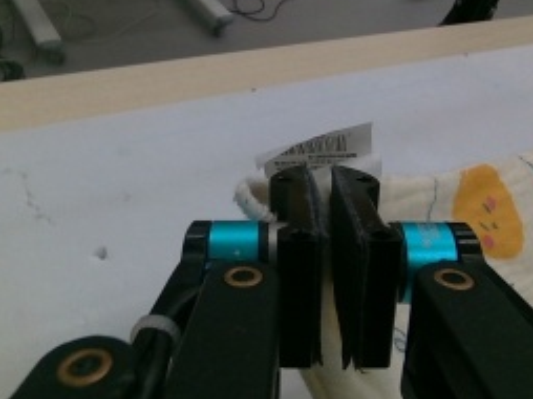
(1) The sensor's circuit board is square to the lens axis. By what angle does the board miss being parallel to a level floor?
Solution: Roughly 43 degrees
